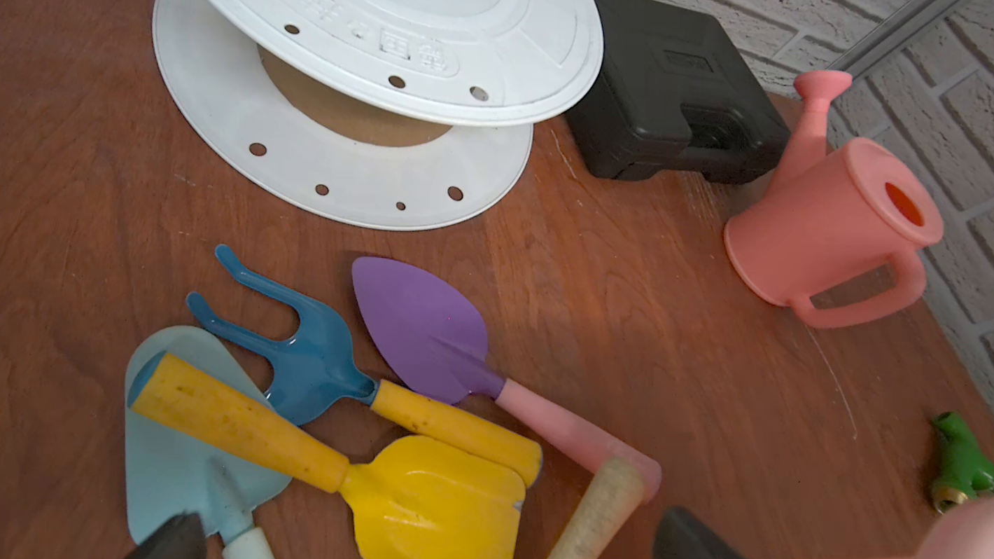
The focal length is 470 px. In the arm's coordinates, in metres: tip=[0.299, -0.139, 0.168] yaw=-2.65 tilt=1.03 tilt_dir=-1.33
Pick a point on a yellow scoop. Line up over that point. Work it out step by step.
Yellow scoop: pixel (435, 501)
Where the gripper would land: (303, 538)
Gap right in the image ~ 0.059 m
Gap up in the image ~ 0.015 m
Image right, in the arm's axes = (cos(yaw), sin(yaw)) = (cos(-2.65), sin(-2.65)) = (-0.882, -0.472)
Image up, in the arm's axes = (-sin(yaw), cos(yaw)) = (0.472, -0.882)
Move = gap right * image right + gap up * image up = 0.059 * (-0.882, -0.472) + 0.015 * (0.472, -0.882) = (-0.045, -0.041) m
Target = tip + move = (0.299, -0.139) + (-0.045, -0.041) = (0.254, -0.180) m
Distance to move = sqrt((-0.045)**2 + (-0.041)**2) = 0.061 m
Already lined up (within 0.02 m)? 0.061 >= 0.02, so no
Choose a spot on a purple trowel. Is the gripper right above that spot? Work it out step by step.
Purple trowel: pixel (425, 326)
Where the gripper would land: (303, 538)
Gap right in the image ~ 0.059 m
Gap up in the image ~ 0.107 m
Image right, in the arm's axes = (cos(yaw), sin(yaw)) = (cos(-2.65), sin(-2.65)) = (-0.882, -0.472)
Image up, in the arm's axes = (-sin(yaw), cos(yaw)) = (0.472, -0.882)
Move = gap right * image right + gap up * image up = 0.059 * (-0.882, -0.472) + 0.107 * (0.472, -0.882) = (-0.002, -0.122) m
Target = tip + move = (0.299, -0.139) + (-0.002, -0.122) = (0.297, -0.261) m
Distance to move = sqrt((-0.002)**2 + (-0.122)**2) = 0.122 m
Lined up (within 0.02 m)? 0.122 >= 0.02, so no
